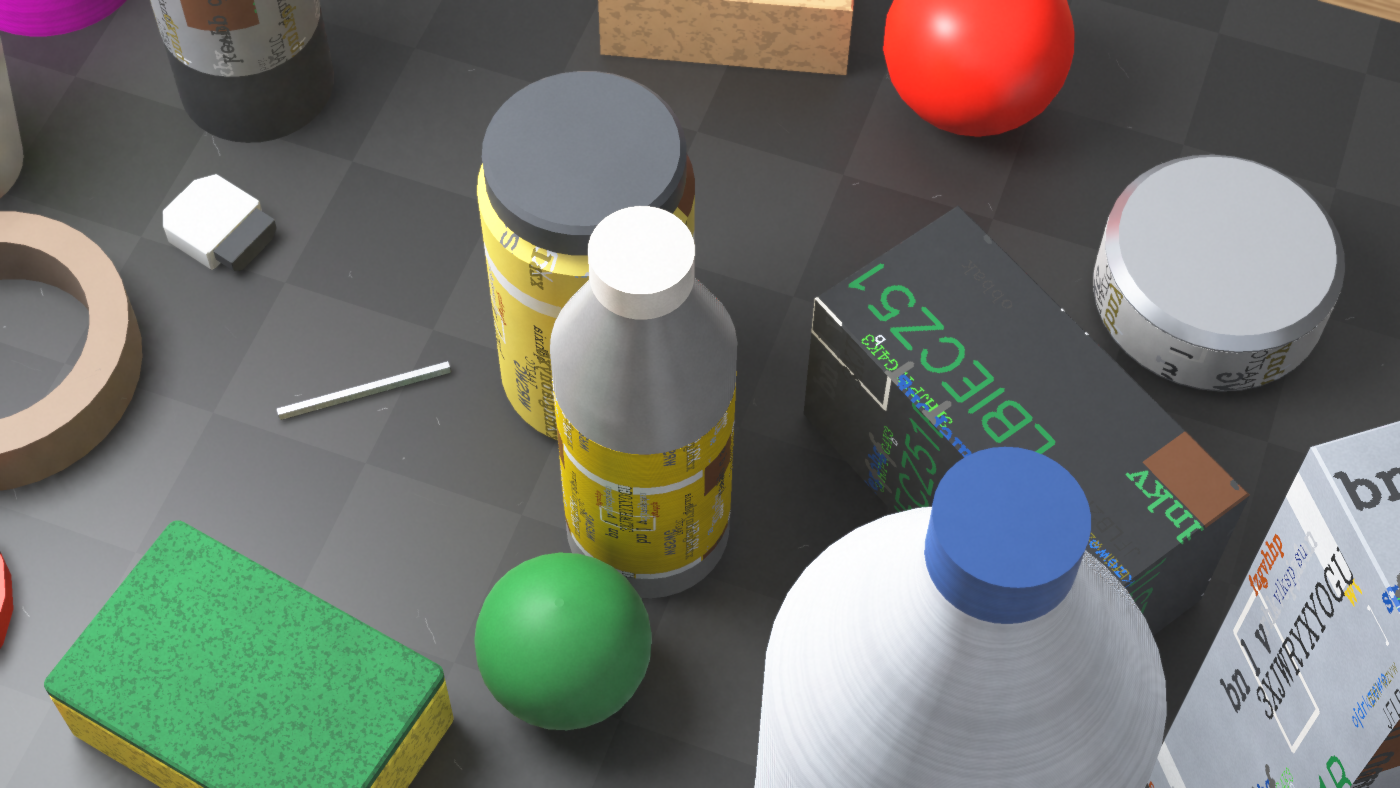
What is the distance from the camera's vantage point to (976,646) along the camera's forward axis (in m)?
0.43

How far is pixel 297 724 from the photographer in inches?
26.98

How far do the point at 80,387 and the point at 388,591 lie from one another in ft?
0.42

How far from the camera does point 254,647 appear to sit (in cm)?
69.8

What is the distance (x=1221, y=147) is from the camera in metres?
0.85

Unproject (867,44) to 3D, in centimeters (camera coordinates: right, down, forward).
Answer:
(6.6, -13.8, 87.7)

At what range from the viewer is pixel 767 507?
770 mm

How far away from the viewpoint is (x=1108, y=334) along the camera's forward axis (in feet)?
2.65

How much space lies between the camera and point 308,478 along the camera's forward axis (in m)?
0.77

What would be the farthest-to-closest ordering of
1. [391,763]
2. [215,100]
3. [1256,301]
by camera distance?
[215,100] → [1256,301] → [391,763]

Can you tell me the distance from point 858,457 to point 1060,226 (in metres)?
0.13

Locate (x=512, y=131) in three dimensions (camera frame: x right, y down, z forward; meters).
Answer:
(-0.058, -0.081, 0.686)

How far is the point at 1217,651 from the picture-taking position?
62.7cm

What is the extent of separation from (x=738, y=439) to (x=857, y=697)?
0.33 metres

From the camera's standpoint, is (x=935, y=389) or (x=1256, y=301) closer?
(x=935, y=389)

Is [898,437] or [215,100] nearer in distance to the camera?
[898,437]

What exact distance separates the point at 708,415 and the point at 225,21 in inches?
10.01

